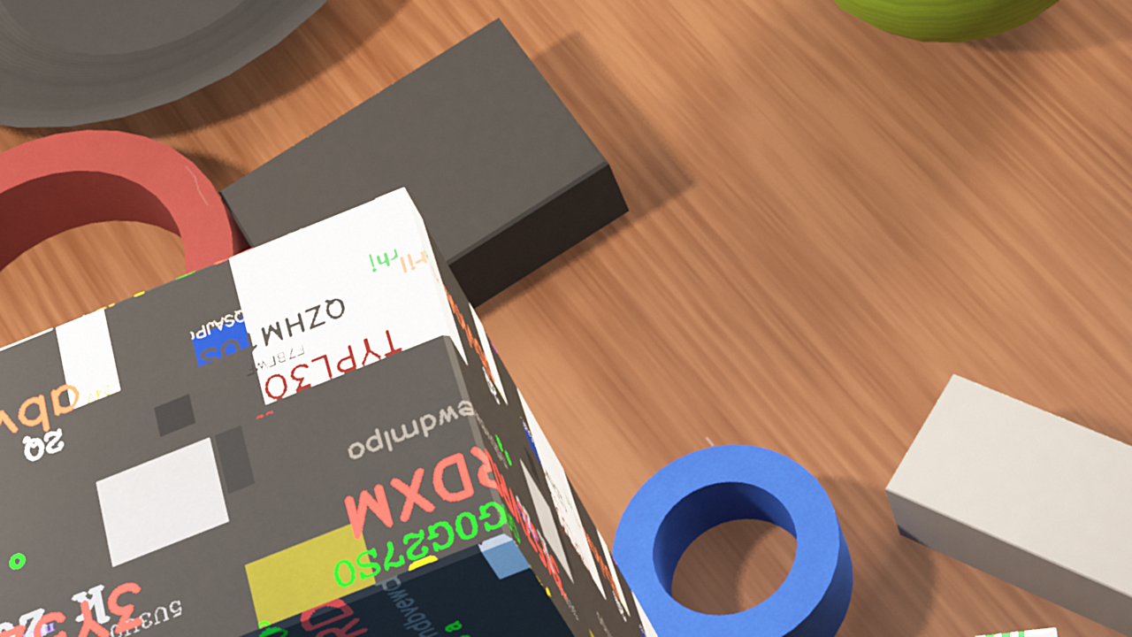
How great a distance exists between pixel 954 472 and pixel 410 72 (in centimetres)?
18.2

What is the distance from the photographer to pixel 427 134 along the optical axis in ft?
1.972

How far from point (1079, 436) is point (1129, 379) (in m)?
0.036

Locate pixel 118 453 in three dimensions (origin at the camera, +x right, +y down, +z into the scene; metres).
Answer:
(-0.059, 0.018, 0.320)

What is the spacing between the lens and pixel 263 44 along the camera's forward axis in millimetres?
630

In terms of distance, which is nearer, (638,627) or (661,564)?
(638,627)

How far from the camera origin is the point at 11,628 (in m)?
0.310

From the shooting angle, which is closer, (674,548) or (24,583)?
(24,583)

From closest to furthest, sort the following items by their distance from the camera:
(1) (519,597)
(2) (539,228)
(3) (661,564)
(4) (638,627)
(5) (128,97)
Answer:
(1) (519,597)
(4) (638,627)
(3) (661,564)
(2) (539,228)
(5) (128,97)

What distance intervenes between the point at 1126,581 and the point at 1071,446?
0.033 meters

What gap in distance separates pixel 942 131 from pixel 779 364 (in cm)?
7.3

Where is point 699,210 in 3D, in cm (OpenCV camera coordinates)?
(3.3, -2.7, 59.6)

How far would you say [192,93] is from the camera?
25.94 inches

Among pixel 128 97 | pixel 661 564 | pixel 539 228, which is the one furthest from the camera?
pixel 128 97

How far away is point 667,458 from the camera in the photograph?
1.847ft

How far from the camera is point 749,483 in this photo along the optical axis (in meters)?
0.532

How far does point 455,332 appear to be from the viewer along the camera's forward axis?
12.79 inches

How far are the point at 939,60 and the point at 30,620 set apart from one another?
0.348 metres

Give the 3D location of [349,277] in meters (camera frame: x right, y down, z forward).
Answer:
(-0.029, -0.006, 0.325)

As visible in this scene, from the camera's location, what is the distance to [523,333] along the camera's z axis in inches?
23.27

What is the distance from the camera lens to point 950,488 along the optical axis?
0.515 metres

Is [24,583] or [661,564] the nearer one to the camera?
[24,583]

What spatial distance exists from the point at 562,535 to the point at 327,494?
5.9 centimetres
